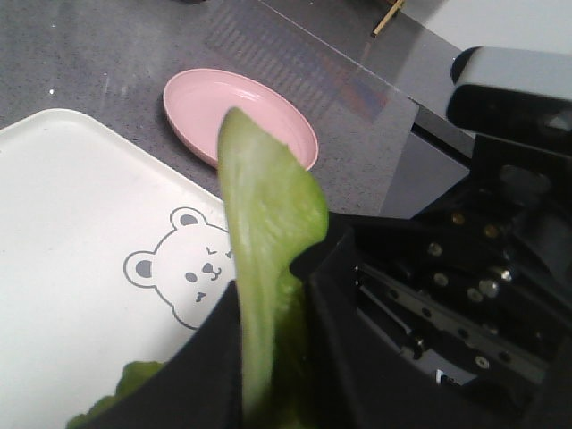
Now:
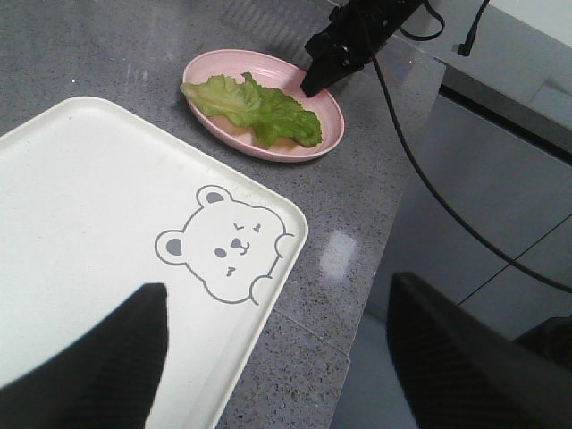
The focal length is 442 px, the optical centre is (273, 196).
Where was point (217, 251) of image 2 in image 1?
[188, 275]
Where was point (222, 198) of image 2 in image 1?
[196, 221]
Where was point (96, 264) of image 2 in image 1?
[62, 283]
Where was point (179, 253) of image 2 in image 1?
[148, 275]
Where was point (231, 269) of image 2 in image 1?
[200, 294]
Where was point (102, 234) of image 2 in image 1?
[69, 252]
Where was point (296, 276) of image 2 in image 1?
hidden
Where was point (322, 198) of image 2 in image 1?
hidden
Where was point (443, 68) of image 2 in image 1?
[416, 108]
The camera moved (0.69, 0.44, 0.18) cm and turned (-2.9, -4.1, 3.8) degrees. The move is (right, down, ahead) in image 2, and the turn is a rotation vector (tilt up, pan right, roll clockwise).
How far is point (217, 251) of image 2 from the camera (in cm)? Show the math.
Same point in image 1: (188, 275)
Lens distortion: small
Corrected for the turn = (188, 275) rotated by (2.9, 4.1, -3.8) degrees = (225, 256)
Parallax in x = 225 - 217 = 8 px, too small to triangulate
Depth by eye ≈ 37.8 cm
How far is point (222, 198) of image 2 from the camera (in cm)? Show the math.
Same point in image 1: (196, 221)
Lens distortion: small
Corrected for the turn = (196, 221) rotated by (2.9, 4.1, -3.8) degrees = (229, 202)
Parallax in x = 229 - 222 = 7 px, too small to triangulate
Depth by eye ≈ 42.1 cm
